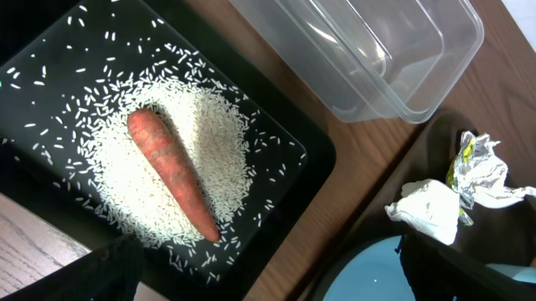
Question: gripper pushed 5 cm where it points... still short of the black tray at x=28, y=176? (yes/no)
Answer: Yes

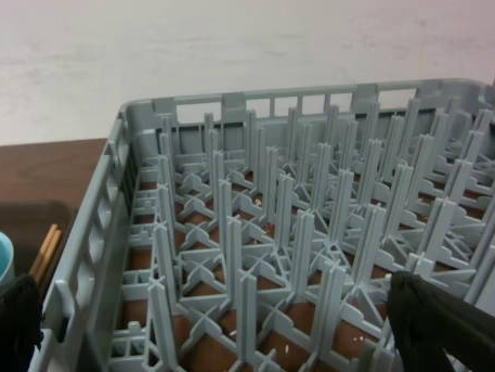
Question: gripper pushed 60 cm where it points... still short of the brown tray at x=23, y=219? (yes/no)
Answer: No

